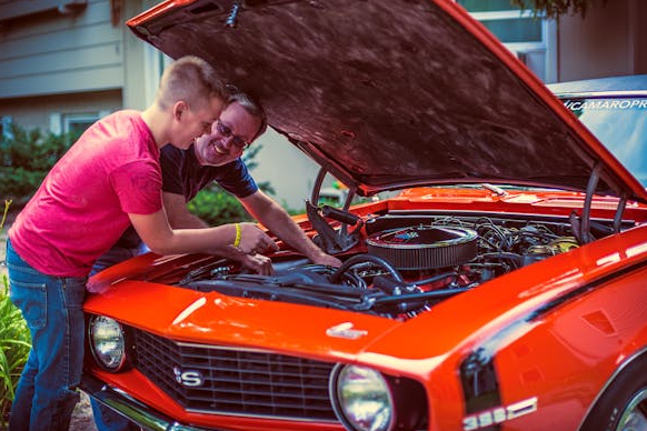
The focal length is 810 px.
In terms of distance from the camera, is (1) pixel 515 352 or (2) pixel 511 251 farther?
(2) pixel 511 251

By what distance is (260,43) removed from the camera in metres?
2.97

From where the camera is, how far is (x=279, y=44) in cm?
293

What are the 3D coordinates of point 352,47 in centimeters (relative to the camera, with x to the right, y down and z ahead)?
(10, -57, 276)

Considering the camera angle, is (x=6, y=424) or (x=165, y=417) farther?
(x=6, y=424)

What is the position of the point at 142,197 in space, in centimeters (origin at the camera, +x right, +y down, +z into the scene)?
(-57, -6, 257)

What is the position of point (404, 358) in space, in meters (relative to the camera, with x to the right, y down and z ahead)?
(0.19, 0.34, 1.91)

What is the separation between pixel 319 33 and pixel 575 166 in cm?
101

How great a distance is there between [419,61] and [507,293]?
0.88 m

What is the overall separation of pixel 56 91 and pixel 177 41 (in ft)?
30.5

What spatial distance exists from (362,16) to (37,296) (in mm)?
1441

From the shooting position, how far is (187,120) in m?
2.68

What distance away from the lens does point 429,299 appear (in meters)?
2.42

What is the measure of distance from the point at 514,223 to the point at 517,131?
0.89 metres

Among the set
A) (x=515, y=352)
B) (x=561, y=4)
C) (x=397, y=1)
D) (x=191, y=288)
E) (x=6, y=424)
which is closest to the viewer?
(x=515, y=352)

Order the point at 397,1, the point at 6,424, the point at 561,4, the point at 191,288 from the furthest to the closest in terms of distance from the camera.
the point at 561,4 → the point at 6,424 → the point at 191,288 → the point at 397,1

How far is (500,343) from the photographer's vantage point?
196cm

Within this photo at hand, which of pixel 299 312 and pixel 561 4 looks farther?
pixel 561 4

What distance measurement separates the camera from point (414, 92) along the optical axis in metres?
2.94

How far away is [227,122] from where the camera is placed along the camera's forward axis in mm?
3132

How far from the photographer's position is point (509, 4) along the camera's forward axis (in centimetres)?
794

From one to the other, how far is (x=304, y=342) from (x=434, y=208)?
1.96 meters

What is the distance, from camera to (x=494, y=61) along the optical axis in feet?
7.79
